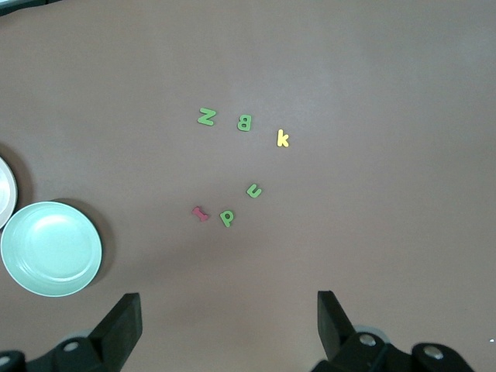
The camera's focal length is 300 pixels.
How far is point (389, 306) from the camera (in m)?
0.66
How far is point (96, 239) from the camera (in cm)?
60.9
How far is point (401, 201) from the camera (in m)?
0.63
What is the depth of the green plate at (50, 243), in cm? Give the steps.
Actual span ~ 19.9 cm
Opposite edges: (15, 213), (86, 284)
Span in pixels = sqrt((86 - 15)**2 + (284 - 213)**2) = 100 px
Depth = focal length * actual span / span in pixels = 300 * 19.9 / 100 = 59.7 cm
